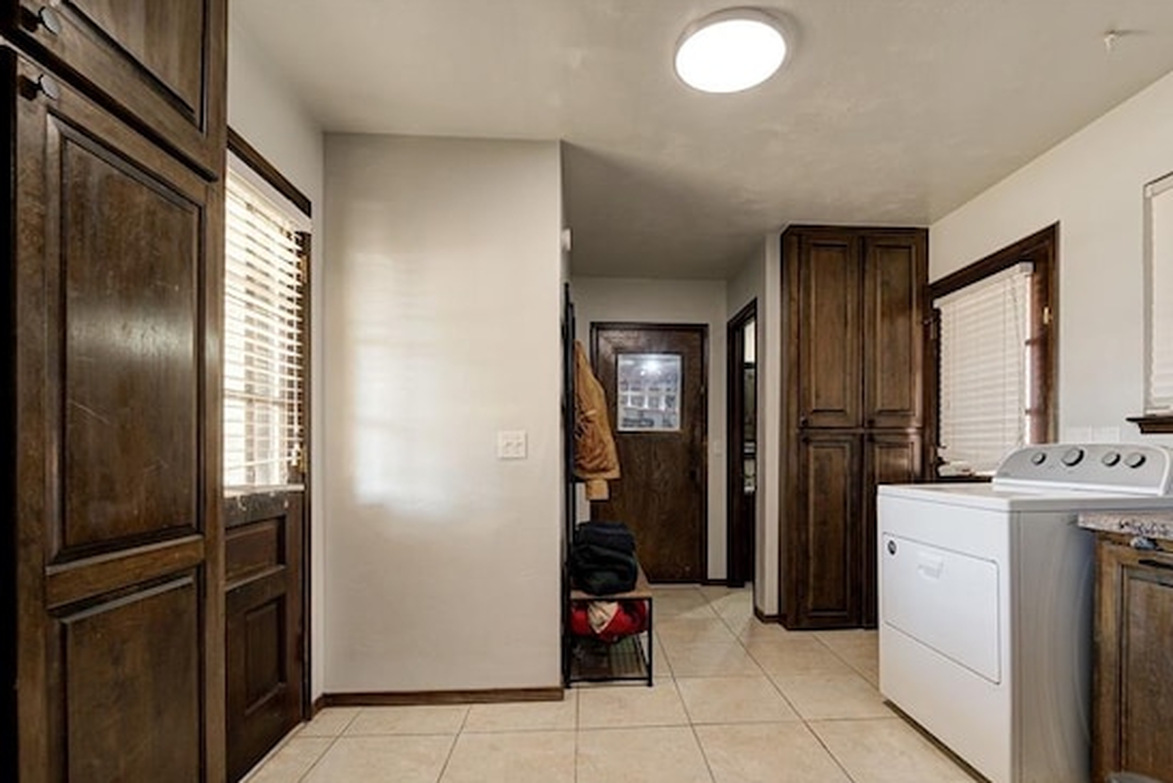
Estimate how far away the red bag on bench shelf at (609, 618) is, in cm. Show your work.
Opposite edges: (569, 619), (647, 619)
Physical size ≈ 36.9 cm
Size in pixels = 647 − 569 = 78 px
Focal length ≈ 620 px
Depth = focal length × physical size / size in pixels = 620 × 36.9 / 78 = 293.3 cm
